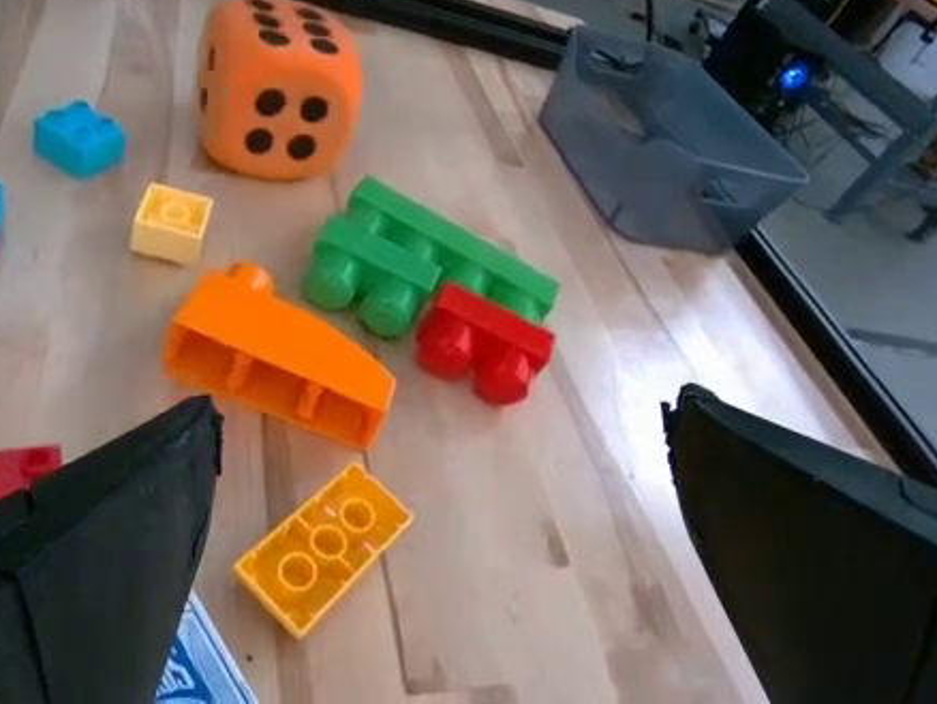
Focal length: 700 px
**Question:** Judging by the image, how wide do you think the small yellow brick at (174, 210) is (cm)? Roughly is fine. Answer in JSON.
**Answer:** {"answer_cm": 3}

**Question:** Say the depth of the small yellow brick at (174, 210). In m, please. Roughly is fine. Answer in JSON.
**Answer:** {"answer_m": 0.34}

